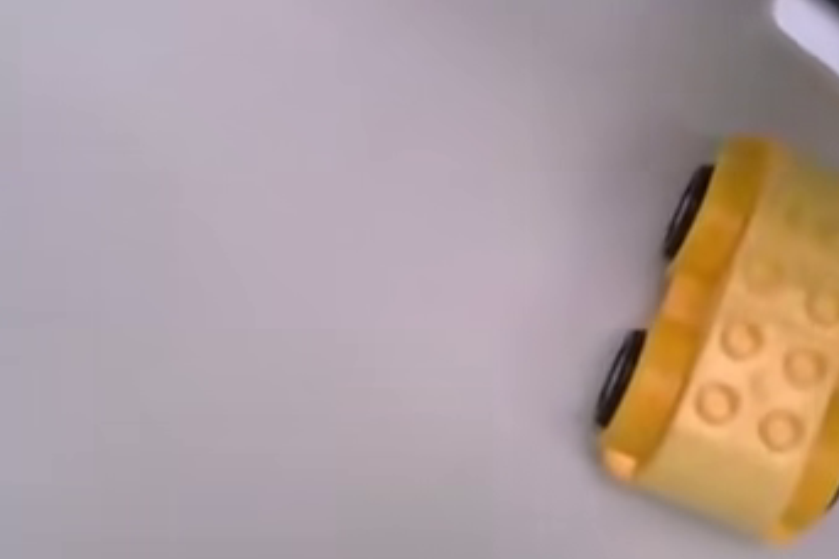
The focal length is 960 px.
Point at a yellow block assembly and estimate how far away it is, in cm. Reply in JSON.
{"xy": [724, 410], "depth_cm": 22.1}
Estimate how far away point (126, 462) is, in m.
0.249
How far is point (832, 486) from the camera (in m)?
0.225
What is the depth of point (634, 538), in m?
0.251
